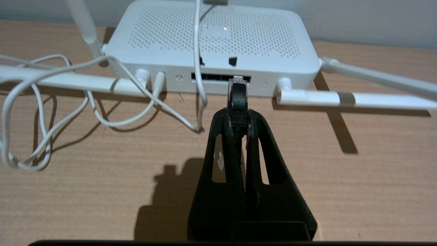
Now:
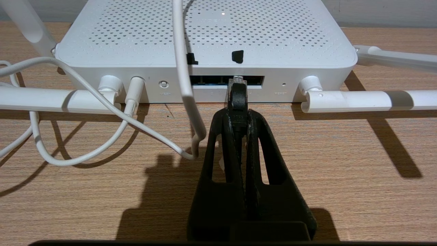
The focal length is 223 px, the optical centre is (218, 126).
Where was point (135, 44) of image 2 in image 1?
[160, 48]
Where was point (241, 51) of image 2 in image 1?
[236, 57]
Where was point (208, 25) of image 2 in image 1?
[213, 37]
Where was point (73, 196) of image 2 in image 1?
[115, 149]
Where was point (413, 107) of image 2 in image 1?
[355, 105]
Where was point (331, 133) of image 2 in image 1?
[298, 120]
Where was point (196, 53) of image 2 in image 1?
[203, 57]
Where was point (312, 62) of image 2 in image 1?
[286, 68]
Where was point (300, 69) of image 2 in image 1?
[277, 73]
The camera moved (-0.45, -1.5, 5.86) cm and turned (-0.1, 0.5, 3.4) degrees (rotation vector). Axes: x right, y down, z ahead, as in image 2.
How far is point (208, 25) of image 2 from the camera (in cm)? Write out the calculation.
In image 1: (213, 37)
Lens distortion: small
Corrected for the turn = (213, 37) rotated by (0.1, -0.5, -3.4) degrees = (206, 37)
Parallax in y = 37 - 25 = 12 px
Pixels from centre = 37 - 126 = -89 px
Depth = (focal length * move down - pixels from centre * move ahead) / parallax = (223 * (-1.5) - (-89) * 5.86) / 12 = (-334.5 - (-521.54)) / 12 = 187.04 / 12 = 15.6 cm
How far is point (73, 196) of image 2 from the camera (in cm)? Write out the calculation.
In image 1: (115, 149)
Lens distortion: small
Corrected for the turn = (115, 149) rotated by (0.1, -0.5, -3.4) degrees = (114, 155)
Parallax in x = 114 - 73 = 41 px
Pixels from centre = 114 - 218 = -104 px
Depth = (focal length * move right - pixels from centre * move ahead) / parallax = (223 * (-0.45) - (-104) * 5.86) / 41 = (-100.35 - (-609.44)) / 41 = 509.09 / 41 = 12.4 cm
